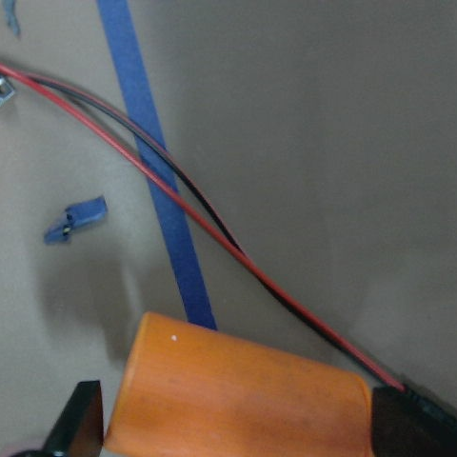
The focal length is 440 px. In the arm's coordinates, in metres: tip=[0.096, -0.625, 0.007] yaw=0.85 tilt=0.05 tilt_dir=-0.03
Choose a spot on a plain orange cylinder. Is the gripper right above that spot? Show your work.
Plain orange cylinder: pixel (234, 390)
Spot straight below the gripper: (233, 388)
Error right in the image: about -0.001 m
Error up in the image: about 0.014 m
Image right, in the arm's axes = (cos(yaw), sin(yaw)) = (cos(0.85), sin(0.85)) = (0.660, 0.751)
Image up, in the arm's axes = (-sin(yaw), cos(yaw)) = (-0.751, 0.660)
Move = error right * image right + error up * image up = -0.001 * (0.660, 0.751) + 0.014 * (-0.751, 0.660) = (-0.011, 0.008) m
Target = tip + move = (0.096, -0.625) + (-0.011, 0.008) = (0.085, -0.617) m
Length of the move = sqrt((-0.011)^2 + 0.008^2) = 0.014 m
Lined up (within 0.02 m)? 0.014 < 0.02, so yes
